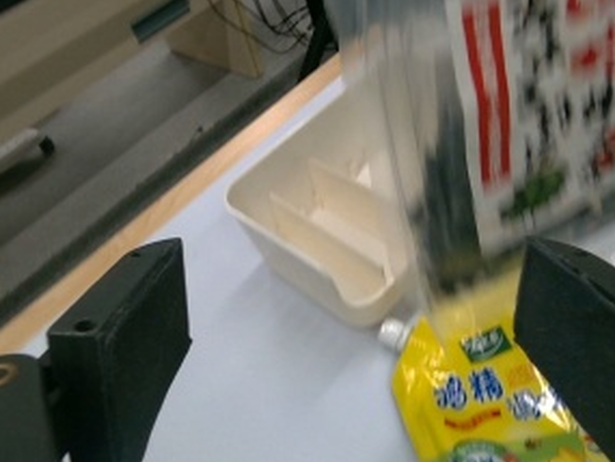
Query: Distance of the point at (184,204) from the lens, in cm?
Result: 53.3 cm
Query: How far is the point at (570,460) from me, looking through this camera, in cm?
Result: 26.7 cm
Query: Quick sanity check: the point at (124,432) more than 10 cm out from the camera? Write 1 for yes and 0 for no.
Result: 0
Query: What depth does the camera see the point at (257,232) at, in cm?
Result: 34.3 cm
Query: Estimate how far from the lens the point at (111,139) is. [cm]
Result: 175.3 cm
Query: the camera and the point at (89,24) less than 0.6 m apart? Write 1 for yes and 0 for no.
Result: 0
